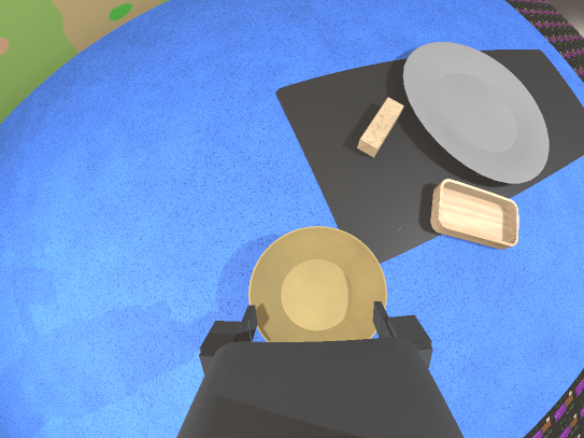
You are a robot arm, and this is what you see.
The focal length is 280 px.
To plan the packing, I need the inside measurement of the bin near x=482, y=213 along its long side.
~9.7cm

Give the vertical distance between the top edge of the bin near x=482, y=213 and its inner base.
~1.5cm

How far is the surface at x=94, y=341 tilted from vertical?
~90 degrees

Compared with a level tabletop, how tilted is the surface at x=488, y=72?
~21 degrees

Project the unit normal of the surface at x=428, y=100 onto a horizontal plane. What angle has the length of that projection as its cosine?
~70 degrees

